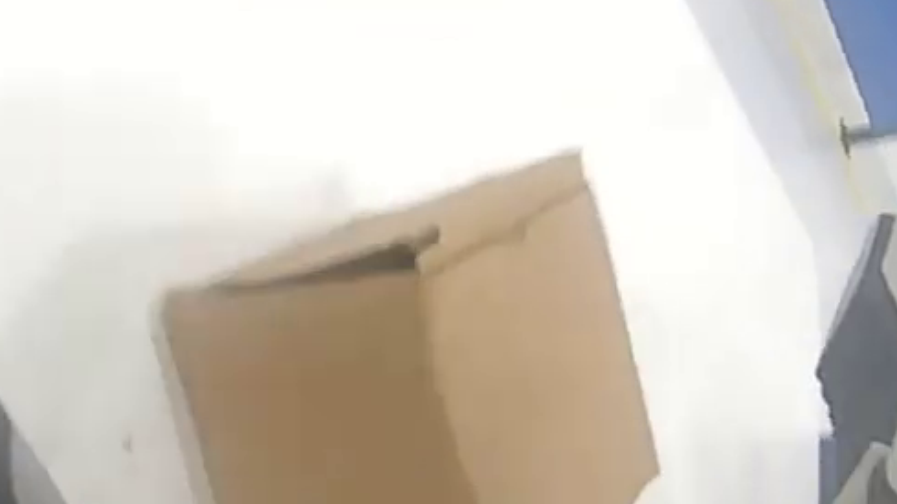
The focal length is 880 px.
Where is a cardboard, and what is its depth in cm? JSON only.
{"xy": [411, 396], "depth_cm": 17.1}
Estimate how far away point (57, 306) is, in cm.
18.9
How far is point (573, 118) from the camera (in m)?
0.409
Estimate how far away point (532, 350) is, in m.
0.196
